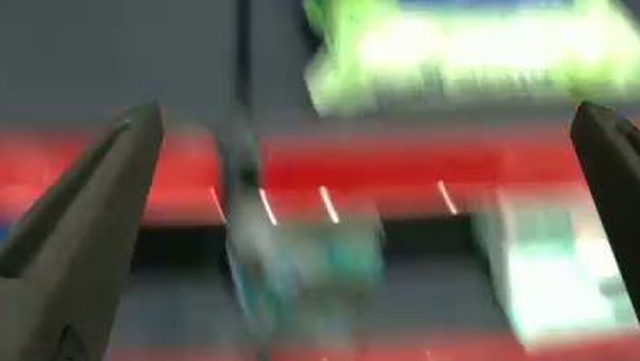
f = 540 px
Input: Find the distance between the wipes pack near 473,15 and the camera.
[A] 127 mm [B] 1269 mm [C] 589 mm [D] 274 mm
Output: [D]
Input: Find the distance between the spot at 88,351 and the camera.
[A] 179 mm [B] 89 mm [C] 44 mm
Output: [B]
Input: Find the distance between the spot at 290,174 and the camera.
[A] 295 mm [B] 192 mm
Output: [A]
Input: Find the distance between the spot at 384,169 and the camera.
[A] 152 mm [B] 77 mm [C] 593 mm [D] 300 mm
Output: [D]
Input: Find the distance between the spot at 38,242 and the camera.
[A] 138 mm [B] 224 mm [C] 86 mm [D] 53 mm
Output: [C]
Input: Find the distance between the spot at 339,73 and the camera.
[A] 408 mm [B] 272 mm
Output: [B]
Input: From this vantage point, how far off is the spot at 174,269?
[A] 1262 mm [B] 663 mm
Output: [B]
Input: Depth of the spot at 462,14 from the viewer?
[A] 1272 mm [B] 127 mm [C] 590 mm [D] 274 mm
Output: [D]
